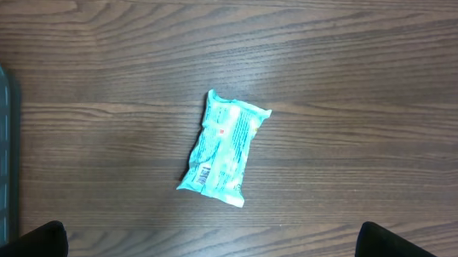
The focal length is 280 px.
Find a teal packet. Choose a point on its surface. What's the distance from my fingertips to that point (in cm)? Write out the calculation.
Where the fingertips would meet: pixel (203, 237), depth ≈ 9.5 cm
Teal packet: pixel (233, 120), depth ≈ 32.6 cm
Ahead = object depth - fingertip depth = 32.6 - 9.5 = 23.1 cm
Right of the fingertips ≈ 3.3 cm
Down from the fingertips ≈ -5.6 cm
Total distance = sqrt(ahead^2 + right^2 + down^2) = sqrt(23.1^2 + 3.3^2 + (-5.6)^2) = 24.0 cm
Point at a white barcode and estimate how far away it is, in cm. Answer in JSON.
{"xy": [204, 172], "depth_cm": 32.9}
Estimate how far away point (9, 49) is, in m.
0.332
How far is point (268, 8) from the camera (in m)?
0.350
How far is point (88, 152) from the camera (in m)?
0.345
